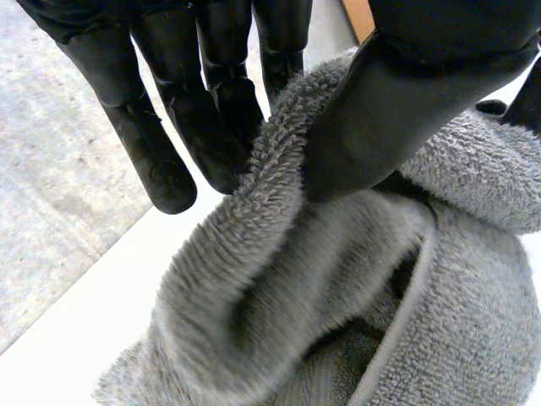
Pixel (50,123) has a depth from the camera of 561 mm.
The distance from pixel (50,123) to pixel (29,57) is 110 mm.
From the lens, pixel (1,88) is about 517 mm away.
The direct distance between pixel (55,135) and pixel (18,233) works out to 173 mm.
